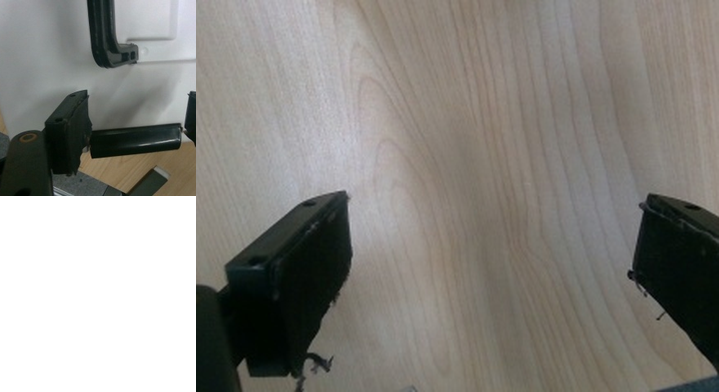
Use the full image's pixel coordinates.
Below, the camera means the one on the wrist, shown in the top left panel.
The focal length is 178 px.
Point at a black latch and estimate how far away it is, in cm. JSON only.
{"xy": [135, 141], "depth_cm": 12.8}
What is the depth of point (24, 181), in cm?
4.9
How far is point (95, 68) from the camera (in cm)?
11.5
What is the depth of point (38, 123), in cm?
10.4
